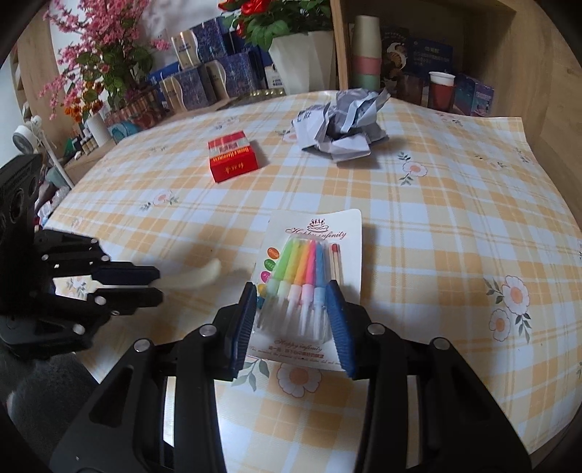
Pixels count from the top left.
Find the depth of the spot at (342, 311). In centimeters, please. Round it. Return JSON.
=> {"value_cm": 9}
Which one is closer up, the spot at (317, 42) or the checked tablecloth at pixel (437, 204)? Return JSON.
=> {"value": "checked tablecloth at pixel (437, 204)"}
Is it the crumpled paper at pixel (341, 126) or the candle card at pixel (316, 254) that's closer to the camera? Return JSON.
=> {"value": "candle card"}
How much is the distance from the spot at (116, 205) to the candle card at pixel (316, 254) (centimeters)? Round it. Return JSON.
=> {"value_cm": 34}
What is the depth value of the spot at (116, 205) (centimeters)? Round it. Return JSON.
=> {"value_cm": 28}
Which is the more faraway one, the spot at (254, 372) or the spot at (468, 239)? Return JSON.
=> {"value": "spot at (468, 239)"}
